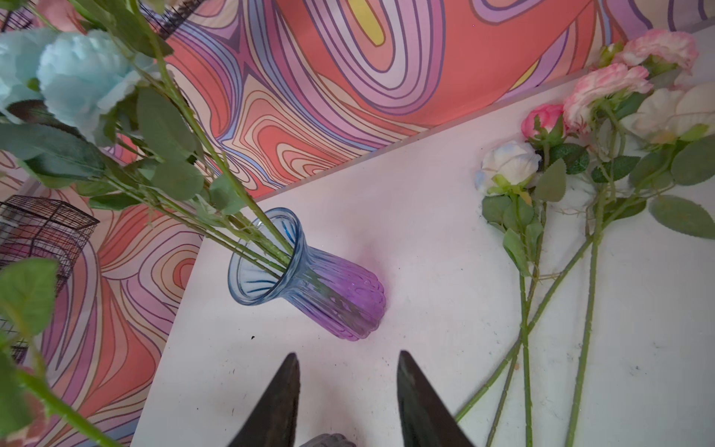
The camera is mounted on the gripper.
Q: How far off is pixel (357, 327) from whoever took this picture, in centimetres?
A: About 34.9 centimetres.
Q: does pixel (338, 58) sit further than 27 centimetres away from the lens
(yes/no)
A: Yes
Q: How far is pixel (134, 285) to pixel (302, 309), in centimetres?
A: ~65.5 centimetres
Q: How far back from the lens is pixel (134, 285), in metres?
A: Maybe 0.693 metres.
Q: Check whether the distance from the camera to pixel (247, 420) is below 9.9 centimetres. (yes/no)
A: Yes
